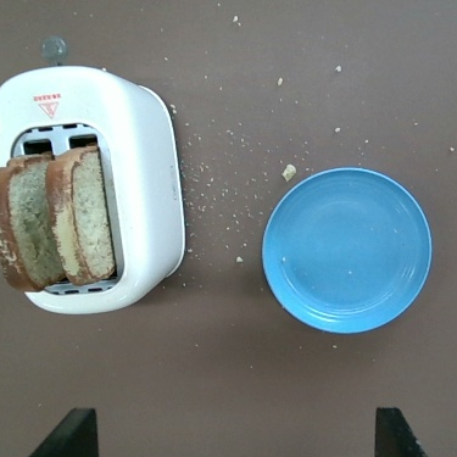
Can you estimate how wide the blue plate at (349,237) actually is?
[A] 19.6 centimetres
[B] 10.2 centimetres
A
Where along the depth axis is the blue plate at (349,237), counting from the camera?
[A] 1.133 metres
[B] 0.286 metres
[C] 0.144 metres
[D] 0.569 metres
D
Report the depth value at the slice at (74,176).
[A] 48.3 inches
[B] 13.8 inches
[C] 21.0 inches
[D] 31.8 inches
B
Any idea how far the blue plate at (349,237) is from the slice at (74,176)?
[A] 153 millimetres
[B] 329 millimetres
B
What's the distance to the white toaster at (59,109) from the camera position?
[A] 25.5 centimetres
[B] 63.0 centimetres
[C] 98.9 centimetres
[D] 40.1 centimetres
D
